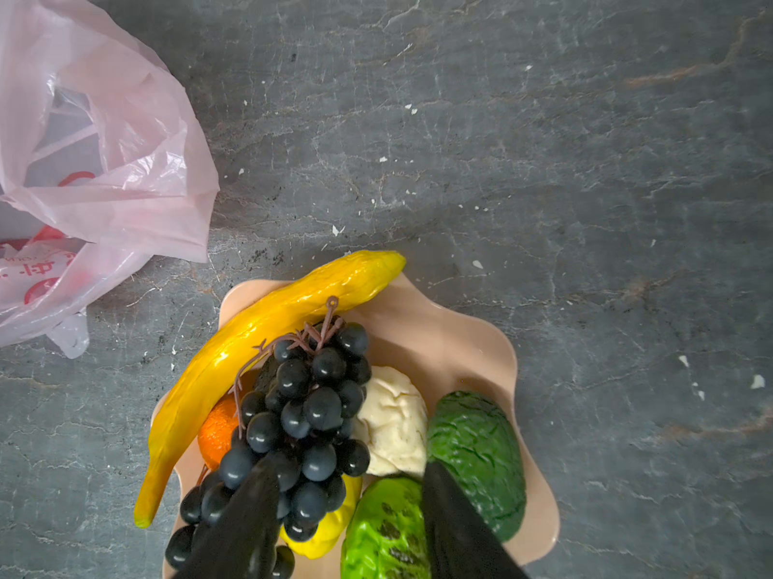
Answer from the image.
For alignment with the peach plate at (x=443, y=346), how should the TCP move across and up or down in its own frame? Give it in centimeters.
6.8 centimetres right / 4.9 centimetres down.
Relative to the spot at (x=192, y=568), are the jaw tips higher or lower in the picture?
Higher.
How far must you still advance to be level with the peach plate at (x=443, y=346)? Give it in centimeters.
About 12.6 centimetres.
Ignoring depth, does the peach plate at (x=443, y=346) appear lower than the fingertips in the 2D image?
No.
